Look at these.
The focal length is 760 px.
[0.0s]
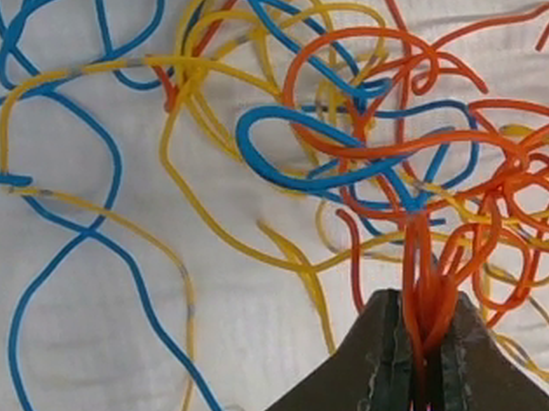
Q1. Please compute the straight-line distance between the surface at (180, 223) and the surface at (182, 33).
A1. 53 millimeters

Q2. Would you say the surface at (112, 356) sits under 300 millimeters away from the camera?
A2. yes

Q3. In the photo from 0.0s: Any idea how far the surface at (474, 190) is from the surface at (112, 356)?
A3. 115 millimeters

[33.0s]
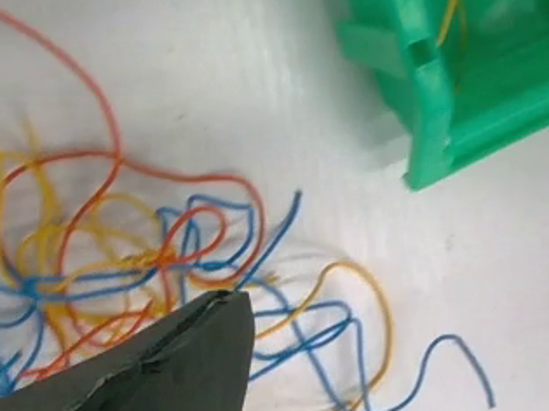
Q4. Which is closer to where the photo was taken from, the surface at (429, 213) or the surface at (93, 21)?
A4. the surface at (93, 21)

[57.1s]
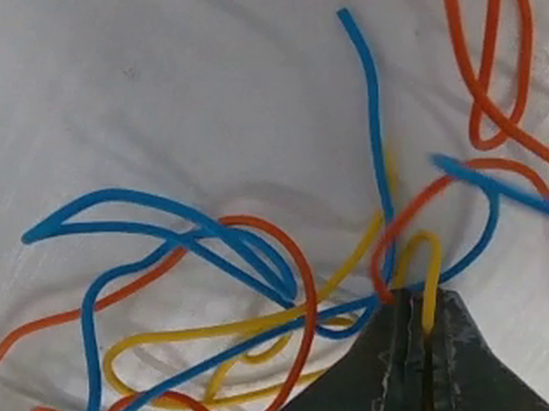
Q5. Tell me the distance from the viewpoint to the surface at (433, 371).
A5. 97 millimeters

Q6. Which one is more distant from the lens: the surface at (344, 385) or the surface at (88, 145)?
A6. the surface at (88, 145)

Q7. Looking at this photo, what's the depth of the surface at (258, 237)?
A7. 148 millimeters

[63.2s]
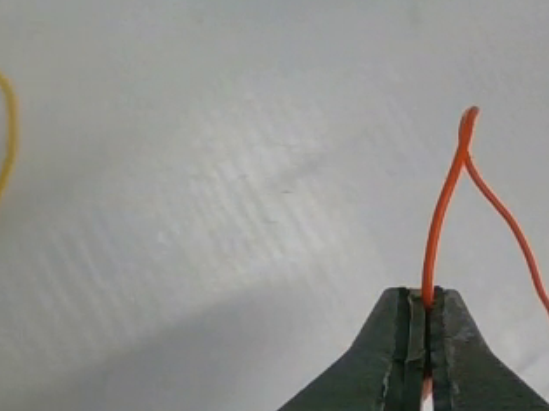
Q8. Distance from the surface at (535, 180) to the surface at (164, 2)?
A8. 127 millimeters

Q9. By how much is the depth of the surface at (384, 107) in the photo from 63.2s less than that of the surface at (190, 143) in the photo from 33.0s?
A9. 55 millimeters

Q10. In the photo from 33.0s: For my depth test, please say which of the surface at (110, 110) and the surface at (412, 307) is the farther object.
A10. the surface at (412, 307)

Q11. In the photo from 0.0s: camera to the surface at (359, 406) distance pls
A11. 85 millimeters

